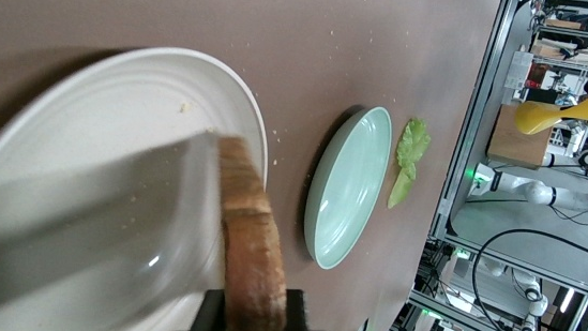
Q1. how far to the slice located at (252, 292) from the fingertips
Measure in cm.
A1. 3.1

